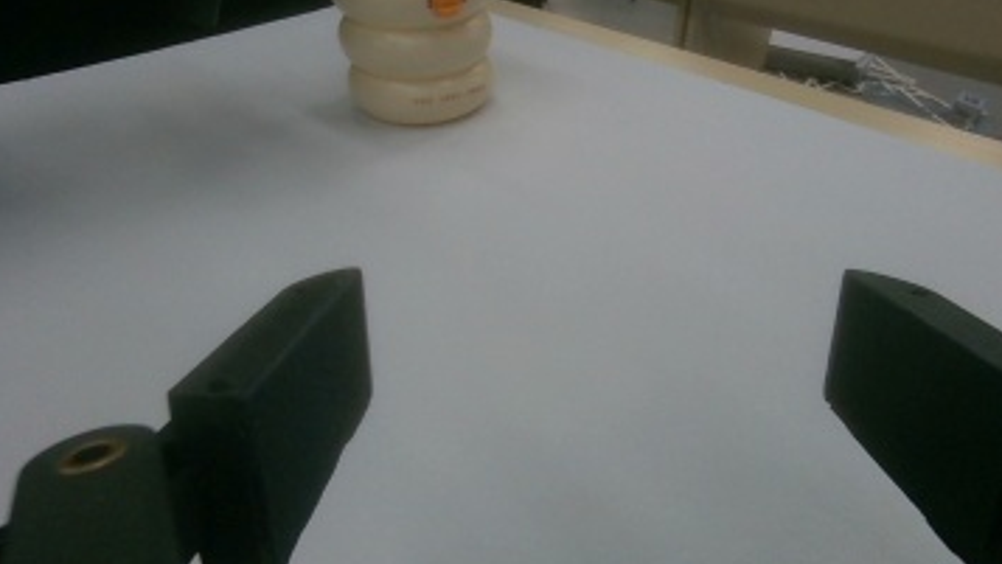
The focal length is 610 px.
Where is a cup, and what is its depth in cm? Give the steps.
Location: (416, 26)
Opposite edges: (342, 34), (491, 30)
Size in pixels = √((491 - 342)² + (34 - 30)²) = 149 px
Physical size ≈ 9.6 cm
Distance = focal length · physical size / size in pixels = 610 · 9.6 / 149 = 39.3 cm
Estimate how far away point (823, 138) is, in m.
0.411
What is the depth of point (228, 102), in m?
0.444
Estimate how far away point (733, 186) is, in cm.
36.3
